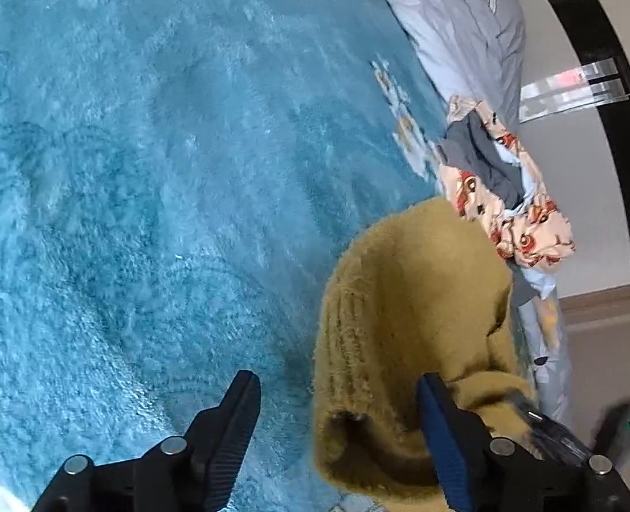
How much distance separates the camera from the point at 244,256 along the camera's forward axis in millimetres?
169

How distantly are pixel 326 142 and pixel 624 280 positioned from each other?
6.791 ft

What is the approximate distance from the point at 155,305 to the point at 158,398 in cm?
3.7

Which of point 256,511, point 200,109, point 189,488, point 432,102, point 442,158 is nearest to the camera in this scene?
point 189,488

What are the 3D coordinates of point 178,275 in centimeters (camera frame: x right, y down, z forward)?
(-5.7, 0.7, 14.0)

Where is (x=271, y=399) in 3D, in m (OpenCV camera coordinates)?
(-0.021, 0.069, 0.158)

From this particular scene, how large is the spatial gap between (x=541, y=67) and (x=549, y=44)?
0.14 metres

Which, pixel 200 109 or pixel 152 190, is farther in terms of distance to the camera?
pixel 200 109

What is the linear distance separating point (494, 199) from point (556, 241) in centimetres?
16.9

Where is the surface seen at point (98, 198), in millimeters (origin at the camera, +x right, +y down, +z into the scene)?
(-86, -24, 119)

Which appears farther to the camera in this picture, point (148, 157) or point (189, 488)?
point (148, 157)

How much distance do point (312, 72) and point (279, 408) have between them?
0.25 m

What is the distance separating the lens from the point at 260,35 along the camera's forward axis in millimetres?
225

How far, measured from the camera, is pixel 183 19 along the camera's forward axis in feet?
0.56

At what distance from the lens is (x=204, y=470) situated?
6.5 cm

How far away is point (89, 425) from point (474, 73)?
907mm

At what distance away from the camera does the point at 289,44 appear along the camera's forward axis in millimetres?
252

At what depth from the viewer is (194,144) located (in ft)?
0.53

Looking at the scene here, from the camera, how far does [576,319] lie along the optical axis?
2.67 metres

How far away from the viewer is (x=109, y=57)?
12.9cm

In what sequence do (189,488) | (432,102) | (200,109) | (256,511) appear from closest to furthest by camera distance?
(189,488) → (256,511) → (200,109) → (432,102)

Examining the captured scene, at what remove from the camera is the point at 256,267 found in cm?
17.2

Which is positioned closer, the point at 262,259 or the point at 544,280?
the point at 262,259
